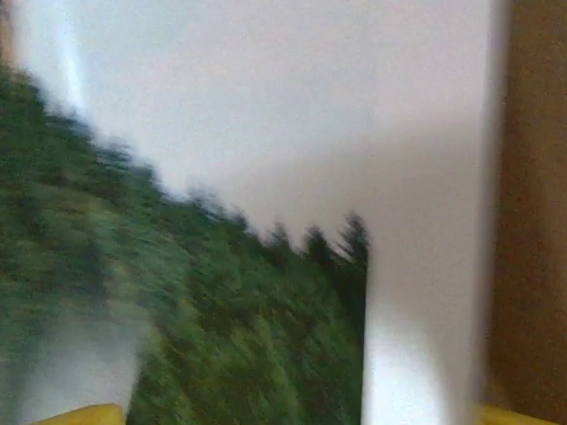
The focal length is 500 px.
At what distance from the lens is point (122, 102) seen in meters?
0.119

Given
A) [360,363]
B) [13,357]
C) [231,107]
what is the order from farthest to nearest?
1. [13,357]
2. [231,107]
3. [360,363]

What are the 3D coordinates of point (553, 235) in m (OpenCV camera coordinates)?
(0.052, 0.004, 0.095)

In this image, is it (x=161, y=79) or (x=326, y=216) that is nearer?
(x=326, y=216)

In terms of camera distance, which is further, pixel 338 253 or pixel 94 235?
pixel 94 235

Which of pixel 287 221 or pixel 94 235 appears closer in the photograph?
pixel 287 221

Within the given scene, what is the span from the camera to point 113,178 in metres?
0.116

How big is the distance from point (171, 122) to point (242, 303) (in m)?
0.044

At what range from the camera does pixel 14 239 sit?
0.127 metres

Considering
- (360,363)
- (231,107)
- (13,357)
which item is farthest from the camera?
(13,357)

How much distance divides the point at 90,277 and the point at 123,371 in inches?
0.93

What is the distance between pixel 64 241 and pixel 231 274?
1.93 inches

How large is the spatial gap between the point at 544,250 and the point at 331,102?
50mm

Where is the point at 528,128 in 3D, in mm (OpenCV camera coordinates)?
(50, -17, 102)

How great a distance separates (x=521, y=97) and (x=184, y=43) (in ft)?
0.240

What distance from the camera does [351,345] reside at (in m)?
0.084

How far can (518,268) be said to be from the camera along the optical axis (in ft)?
0.322

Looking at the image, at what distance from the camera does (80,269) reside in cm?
11.7

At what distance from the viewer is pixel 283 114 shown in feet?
0.315

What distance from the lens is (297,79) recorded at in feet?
0.312

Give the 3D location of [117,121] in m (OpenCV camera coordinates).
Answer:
(-0.040, -0.022, 0.119)

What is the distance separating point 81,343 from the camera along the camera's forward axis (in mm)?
115

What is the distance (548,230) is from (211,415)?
0.075m
